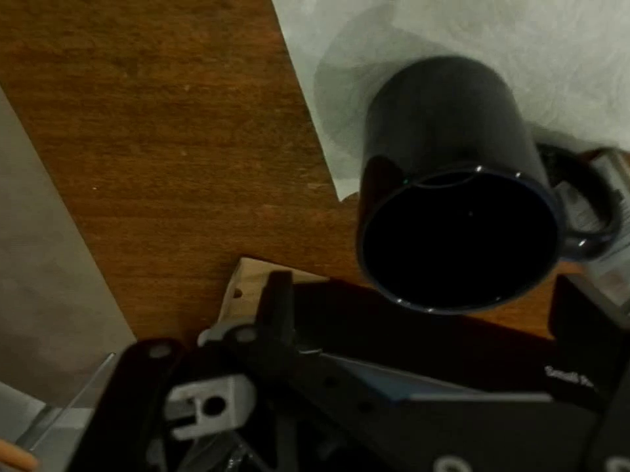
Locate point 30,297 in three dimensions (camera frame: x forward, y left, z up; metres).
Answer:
(1.707, 0.988, -0.216)

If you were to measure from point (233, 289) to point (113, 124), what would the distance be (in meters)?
0.14

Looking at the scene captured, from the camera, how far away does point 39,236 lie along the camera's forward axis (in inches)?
58.30

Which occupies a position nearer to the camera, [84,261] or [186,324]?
[186,324]

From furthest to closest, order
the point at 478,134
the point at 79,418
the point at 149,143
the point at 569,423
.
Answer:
the point at 79,418 → the point at 149,143 → the point at 478,134 → the point at 569,423

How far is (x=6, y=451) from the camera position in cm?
150.9

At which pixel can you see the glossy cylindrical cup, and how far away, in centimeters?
(447,125), 18.8 centimeters

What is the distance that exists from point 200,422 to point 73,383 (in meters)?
2.31

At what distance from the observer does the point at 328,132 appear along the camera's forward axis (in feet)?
0.88

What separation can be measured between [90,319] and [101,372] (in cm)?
35.9

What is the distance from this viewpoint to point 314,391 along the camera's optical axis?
0.09m

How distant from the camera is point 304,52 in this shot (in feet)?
0.78

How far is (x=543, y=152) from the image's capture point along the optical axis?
0.24m

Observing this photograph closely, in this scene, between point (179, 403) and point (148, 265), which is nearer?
point (179, 403)

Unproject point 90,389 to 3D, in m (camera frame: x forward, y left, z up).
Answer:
(2.114, 0.971, -0.664)

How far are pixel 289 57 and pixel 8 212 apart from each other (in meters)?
1.46

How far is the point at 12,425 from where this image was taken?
213.6 cm

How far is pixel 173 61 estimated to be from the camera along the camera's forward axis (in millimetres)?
252
